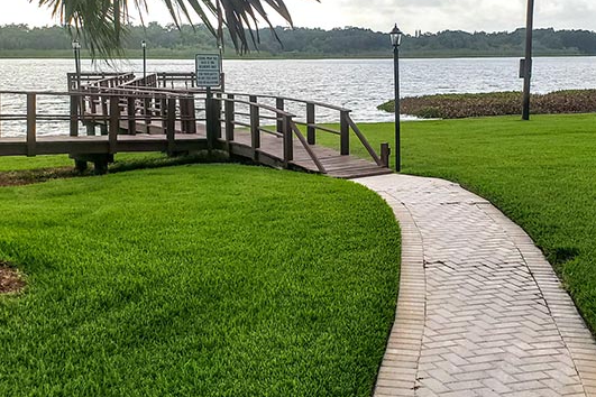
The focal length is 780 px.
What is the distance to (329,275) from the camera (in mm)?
6822

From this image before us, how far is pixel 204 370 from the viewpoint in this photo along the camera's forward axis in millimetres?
4830

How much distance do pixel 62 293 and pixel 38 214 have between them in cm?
333

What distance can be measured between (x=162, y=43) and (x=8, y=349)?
136 inches

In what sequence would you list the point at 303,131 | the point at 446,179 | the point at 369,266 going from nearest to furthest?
1. the point at 369,266
2. the point at 446,179
3. the point at 303,131

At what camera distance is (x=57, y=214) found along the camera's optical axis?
925 cm

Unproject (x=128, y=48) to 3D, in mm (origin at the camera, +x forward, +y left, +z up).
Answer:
(6479, 1391, 1235)

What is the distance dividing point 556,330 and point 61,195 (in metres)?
8.35

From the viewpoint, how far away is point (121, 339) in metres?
5.33

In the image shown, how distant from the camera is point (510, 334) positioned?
5.63 m

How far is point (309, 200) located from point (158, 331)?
5003 millimetres

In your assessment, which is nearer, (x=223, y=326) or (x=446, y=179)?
(x=223, y=326)

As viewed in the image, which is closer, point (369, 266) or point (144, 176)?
point (369, 266)

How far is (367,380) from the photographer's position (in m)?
4.80

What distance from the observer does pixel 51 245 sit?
746 cm

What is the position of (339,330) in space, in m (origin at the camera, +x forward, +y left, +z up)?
(5.54, -0.30, -0.94)

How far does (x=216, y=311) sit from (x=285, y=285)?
0.80 m

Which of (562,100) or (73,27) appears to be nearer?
(73,27)

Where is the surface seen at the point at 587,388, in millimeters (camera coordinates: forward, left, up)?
(4710, -1790, -1178)

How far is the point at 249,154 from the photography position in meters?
15.8

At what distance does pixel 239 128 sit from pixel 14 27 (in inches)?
544

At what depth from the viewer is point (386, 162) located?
46.9 ft

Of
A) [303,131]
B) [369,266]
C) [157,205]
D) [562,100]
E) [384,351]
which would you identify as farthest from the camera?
[562,100]
